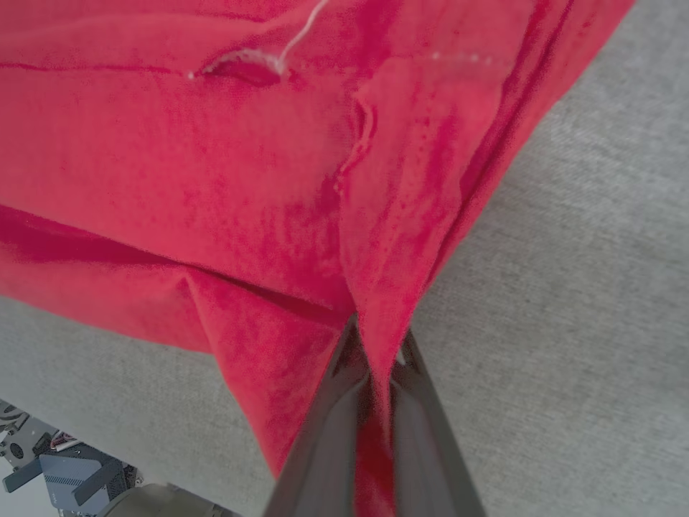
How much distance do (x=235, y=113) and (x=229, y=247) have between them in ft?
0.12

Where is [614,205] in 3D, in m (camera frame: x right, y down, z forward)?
(0.069, -0.014, 0.086)

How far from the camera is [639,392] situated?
0.311ft

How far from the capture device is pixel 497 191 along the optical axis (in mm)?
91

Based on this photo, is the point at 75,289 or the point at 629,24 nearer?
the point at 629,24

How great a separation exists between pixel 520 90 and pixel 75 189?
5.27 inches

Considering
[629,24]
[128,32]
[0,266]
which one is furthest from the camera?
[0,266]

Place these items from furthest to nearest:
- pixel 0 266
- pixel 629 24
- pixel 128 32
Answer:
1. pixel 0 266
2. pixel 128 32
3. pixel 629 24

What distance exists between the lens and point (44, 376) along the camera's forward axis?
0.544 feet

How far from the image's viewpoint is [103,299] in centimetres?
12.3

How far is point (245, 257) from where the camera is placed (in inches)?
4.22

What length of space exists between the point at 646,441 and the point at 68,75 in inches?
8.08

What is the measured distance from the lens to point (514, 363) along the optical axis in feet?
0.34

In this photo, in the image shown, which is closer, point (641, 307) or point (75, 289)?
point (641, 307)

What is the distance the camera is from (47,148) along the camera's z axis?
11.5 cm

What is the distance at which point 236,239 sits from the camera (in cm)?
10.7

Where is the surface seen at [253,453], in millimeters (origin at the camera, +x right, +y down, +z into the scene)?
(-36, 77, 142)

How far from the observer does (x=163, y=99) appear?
102mm

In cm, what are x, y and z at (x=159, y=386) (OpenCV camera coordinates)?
(-7.4, 5.1, 14.5)

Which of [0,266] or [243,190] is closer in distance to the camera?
[243,190]

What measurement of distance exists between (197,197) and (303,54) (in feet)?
0.16

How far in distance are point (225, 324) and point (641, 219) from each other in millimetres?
118

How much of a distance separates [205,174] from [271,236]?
0.03 meters
